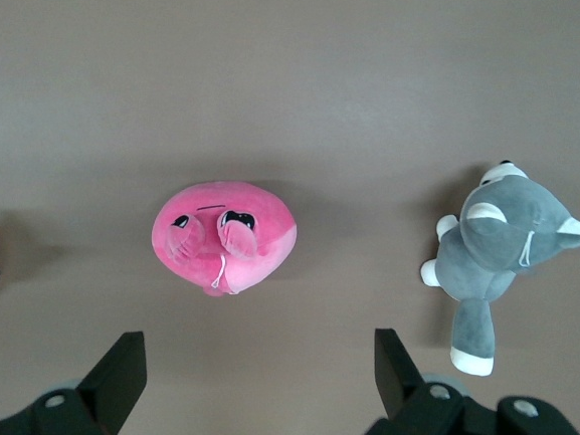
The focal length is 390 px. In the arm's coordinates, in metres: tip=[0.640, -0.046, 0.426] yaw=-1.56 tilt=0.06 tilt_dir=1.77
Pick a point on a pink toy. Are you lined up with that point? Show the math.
Pink toy: at (226, 235)
Spot straight below the gripper: (292, 198)
Error right in the image ≈ -0.063 m
Error up in the image ≈ -0.013 m
Image right, in the arm's axes = (cos(yaw), sin(yaw)) = (cos(-1.56), sin(-1.56)) = (0.011, -1.000)
Image up, in the arm's axes = (-sin(yaw), cos(yaw)) = (1.000, 0.011)
Move = error right · image right + error up · image up = -0.063 · (0.011, -1.000) + (-0.013) · (1.000, 0.011) = (-0.014, 0.063) m
Goal = tip + move = (0.640, -0.046) + (-0.014, 0.063) = (0.626, 0.017) m
Length of the move = √((-0.014)² + 0.063²) = 0.065 m
Lined up (within 0.02 m)? 0.065 ≥ 0.02, so no
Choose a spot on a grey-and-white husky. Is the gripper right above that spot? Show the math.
Grey-and-white husky: at (496, 244)
Spot straight below the gripper: (292, 198)
Error right in the image ≈ 0.238 m
Error up in the image ≈ -0.036 m
Image right, in the arm's axes = (cos(yaw), sin(yaw)) = (cos(-1.56), sin(-1.56)) = (0.011, -1.000)
Image up, in the arm's axes = (-sin(yaw), cos(yaw)) = (1.000, 0.011)
Move = error right · image right + error up · image up = 0.238 · (0.011, -1.000) + (-0.036) · (1.000, 0.011) = (-0.033, -0.238) m
Goal = tip + move = (0.640, -0.046) + (-0.033, -0.238) = (0.607, -0.284) m
Length of the move = √((-0.033)² + (-0.238)²) = 0.240 m
Lined up (within 0.02 m)? 0.240 ≥ 0.02, so no
